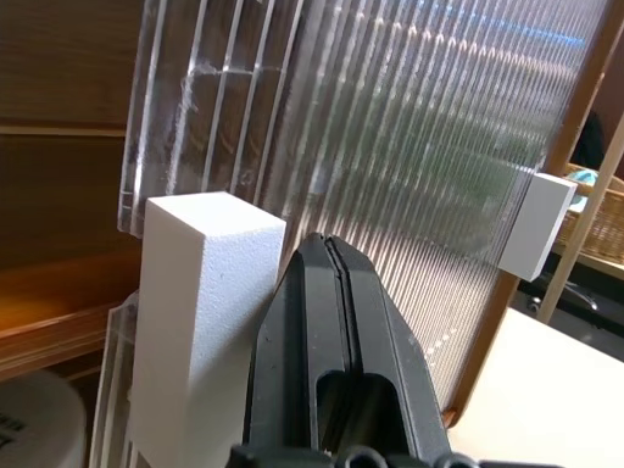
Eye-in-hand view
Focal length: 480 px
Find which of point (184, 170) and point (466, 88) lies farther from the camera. point (466, 88)
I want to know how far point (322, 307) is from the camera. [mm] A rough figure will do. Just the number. 78
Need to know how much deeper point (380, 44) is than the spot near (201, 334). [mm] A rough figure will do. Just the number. 35
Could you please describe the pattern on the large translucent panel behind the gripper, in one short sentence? The panel is covered in narrow, parallel ridges running along it.
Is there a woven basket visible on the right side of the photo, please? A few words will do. Yes, a brown woven basket.
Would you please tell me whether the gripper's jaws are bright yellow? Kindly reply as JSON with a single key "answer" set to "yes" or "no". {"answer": "no"}
